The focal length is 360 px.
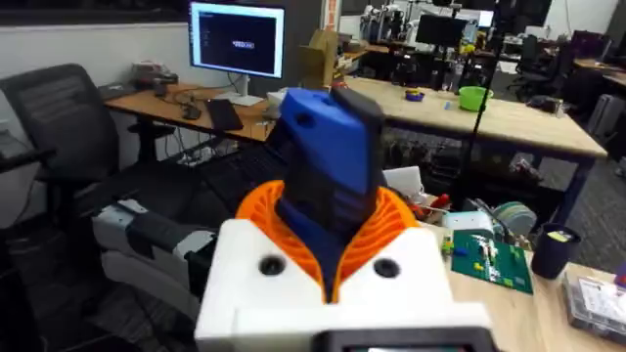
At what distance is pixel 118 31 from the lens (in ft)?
7.368

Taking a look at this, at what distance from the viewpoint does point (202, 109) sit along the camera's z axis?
6.321 feet

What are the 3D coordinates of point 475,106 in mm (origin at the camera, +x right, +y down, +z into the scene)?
(1077, -440, 2429)

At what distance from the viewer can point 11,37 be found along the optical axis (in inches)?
69.27

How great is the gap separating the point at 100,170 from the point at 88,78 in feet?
2.182

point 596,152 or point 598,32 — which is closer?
point 596,152

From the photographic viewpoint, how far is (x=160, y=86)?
6.976 feet

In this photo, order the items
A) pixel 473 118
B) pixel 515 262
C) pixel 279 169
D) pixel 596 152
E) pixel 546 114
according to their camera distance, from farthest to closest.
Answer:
pixel 546 114
pixel 473 118
pixel 596 152
pixel 279 169
pixel 515 262

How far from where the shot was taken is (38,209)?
2.083 metres

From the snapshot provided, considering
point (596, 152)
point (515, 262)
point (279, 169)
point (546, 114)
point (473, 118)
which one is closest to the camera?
point (515, 262)

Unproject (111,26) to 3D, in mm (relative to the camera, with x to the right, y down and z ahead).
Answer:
(-1264, -888, 2199)

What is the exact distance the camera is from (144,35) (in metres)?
2.419

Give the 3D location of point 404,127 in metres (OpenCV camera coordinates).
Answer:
(0.534, -0.265, 2.191)

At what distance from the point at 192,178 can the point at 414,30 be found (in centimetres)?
443.7

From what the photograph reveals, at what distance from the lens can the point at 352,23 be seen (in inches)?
213.25

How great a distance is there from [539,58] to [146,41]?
22.208 feet

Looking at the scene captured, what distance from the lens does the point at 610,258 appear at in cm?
252.6

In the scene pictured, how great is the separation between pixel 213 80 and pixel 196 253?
290.9cm

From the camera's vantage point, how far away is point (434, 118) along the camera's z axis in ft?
7.215

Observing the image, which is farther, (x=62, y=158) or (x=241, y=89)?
(x=241, y=89)

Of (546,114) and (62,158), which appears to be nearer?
(62,158)

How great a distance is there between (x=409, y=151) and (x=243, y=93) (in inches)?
60.56

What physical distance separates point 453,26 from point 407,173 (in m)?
4.545
